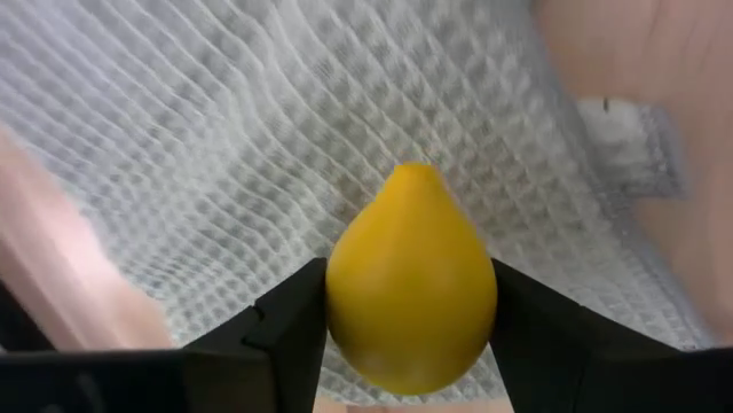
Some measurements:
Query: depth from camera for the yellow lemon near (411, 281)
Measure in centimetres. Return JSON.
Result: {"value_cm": 8.3}
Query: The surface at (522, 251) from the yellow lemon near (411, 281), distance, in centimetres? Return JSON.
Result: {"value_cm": 5.7}
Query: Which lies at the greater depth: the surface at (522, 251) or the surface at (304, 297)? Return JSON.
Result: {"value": "surface at (522, 251)"}
